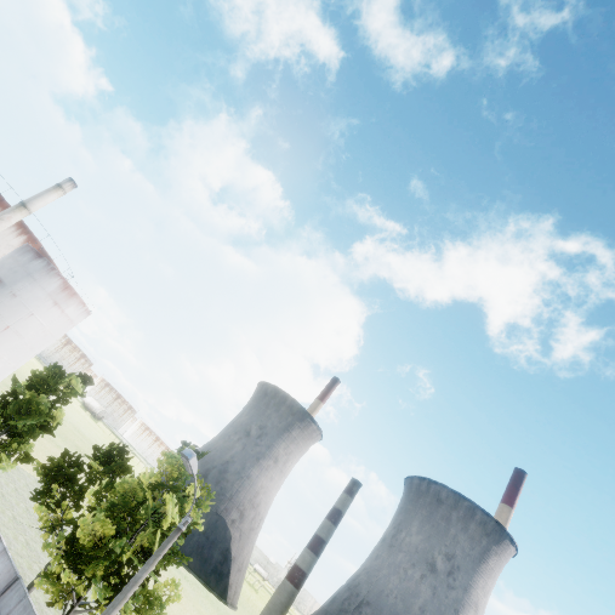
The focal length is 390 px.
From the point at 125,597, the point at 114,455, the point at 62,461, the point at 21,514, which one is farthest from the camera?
the point at 21,514

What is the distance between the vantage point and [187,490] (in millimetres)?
17768

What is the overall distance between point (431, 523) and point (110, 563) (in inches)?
3175

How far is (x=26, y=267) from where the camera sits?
1907 inches

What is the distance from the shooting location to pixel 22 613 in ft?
42.8

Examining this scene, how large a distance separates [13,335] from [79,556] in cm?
4406

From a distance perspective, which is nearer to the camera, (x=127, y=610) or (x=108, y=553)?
(x=108, y=553)

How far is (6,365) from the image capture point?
158 feet

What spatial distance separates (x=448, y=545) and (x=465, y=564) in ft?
13.0

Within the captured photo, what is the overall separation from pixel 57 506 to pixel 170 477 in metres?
7.29

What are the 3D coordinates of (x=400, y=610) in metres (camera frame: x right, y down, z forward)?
(15.98, 52.74, 70.23)

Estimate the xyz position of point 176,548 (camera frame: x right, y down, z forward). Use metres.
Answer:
(-5.47, 9.95, 16.10)

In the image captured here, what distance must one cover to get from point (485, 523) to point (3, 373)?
86941mm

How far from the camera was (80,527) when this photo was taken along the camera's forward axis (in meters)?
14.1

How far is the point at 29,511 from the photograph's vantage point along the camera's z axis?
33.4m

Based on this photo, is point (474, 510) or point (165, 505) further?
point (474, 510)

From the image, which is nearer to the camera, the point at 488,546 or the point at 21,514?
the point at 21,514

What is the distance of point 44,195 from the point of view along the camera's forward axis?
45928 millimetres

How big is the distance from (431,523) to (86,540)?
81449mm

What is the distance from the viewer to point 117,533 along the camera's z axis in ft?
49.6

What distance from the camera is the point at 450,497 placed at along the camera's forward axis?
82005 millimetres

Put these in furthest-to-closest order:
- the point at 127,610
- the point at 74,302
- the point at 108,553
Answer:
the point at 74,302, the point at 127,610, the point at 108,553

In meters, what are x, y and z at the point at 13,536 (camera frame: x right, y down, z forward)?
(-20.83, 16.16, 26.95)
